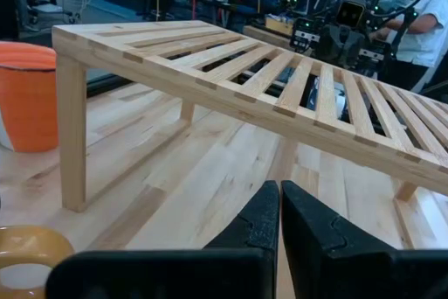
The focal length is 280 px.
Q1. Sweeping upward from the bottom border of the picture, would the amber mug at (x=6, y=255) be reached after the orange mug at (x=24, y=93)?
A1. no

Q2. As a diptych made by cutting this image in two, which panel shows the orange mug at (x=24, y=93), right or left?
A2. left

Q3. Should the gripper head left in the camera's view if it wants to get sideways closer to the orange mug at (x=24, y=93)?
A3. yes

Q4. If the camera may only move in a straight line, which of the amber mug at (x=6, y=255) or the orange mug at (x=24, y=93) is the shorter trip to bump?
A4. the amber mug

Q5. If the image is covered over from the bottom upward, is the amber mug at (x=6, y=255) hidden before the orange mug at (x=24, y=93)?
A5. yes

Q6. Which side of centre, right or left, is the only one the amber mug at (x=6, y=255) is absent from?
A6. right

